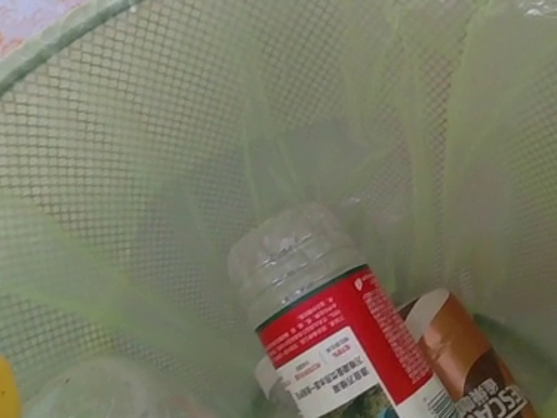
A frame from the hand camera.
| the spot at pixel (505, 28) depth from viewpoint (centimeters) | 17 |
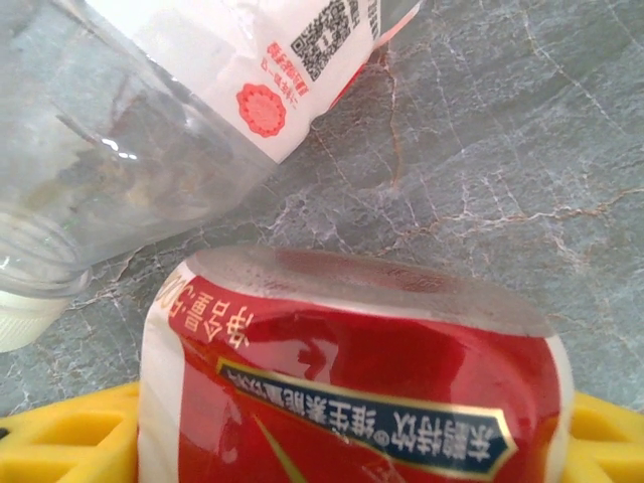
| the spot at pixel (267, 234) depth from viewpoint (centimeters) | 11 |
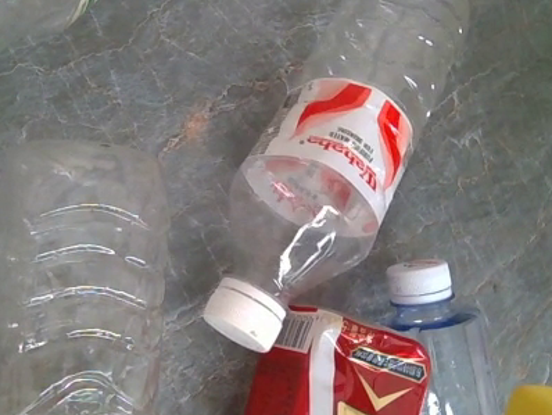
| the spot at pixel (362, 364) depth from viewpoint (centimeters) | 24 |
